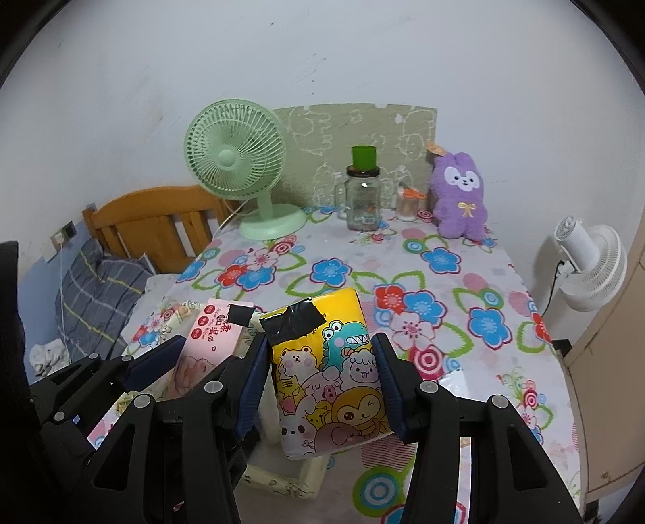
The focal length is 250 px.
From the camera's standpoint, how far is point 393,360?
0.092 m

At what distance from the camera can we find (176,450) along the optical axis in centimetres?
6.4

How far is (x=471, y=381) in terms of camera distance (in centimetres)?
24.9

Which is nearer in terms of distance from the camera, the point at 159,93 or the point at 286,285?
the point at 286,285

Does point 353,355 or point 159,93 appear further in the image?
point 159,93

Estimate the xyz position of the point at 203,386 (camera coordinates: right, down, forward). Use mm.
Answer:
(-42, 39, 75)

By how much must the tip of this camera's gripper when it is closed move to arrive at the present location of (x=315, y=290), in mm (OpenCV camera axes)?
(-10, -14, 284)

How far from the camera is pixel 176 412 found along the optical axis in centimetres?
6.5

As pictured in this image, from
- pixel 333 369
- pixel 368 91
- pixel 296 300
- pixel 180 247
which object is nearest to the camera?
pixel 333 369

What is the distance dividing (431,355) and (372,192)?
34.2 centimetres

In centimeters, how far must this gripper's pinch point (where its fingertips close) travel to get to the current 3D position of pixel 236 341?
5.7

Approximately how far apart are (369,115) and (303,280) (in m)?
0.430

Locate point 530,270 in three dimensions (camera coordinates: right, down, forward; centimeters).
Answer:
(74.4, -2.0, 64.8)

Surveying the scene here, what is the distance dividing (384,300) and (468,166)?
16.17 inches

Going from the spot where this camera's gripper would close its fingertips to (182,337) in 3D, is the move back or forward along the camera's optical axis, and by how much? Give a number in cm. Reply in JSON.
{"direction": "forward", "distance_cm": 1.9}

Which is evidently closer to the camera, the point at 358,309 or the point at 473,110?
the point at 358,309

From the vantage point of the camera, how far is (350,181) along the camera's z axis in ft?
1.605

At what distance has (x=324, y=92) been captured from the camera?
482mm

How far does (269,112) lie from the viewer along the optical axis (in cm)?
36.4

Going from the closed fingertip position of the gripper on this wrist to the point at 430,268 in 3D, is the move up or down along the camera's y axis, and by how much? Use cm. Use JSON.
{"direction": "up", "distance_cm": 5.1}

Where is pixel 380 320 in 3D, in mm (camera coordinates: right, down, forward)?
(86, 63, 349)

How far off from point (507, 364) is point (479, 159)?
0.519 metres

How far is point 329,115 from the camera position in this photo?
1.708 feet

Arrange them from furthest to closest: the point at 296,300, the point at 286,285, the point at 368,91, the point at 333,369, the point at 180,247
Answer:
1. the point at 180,247
2. the point at 368,91
3. the point at 286,285
4. the point at 296,300
5. the point at 333,369

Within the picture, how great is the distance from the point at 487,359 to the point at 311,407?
0.297 metres

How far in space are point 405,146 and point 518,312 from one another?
1.500 feet

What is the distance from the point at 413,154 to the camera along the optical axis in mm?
543
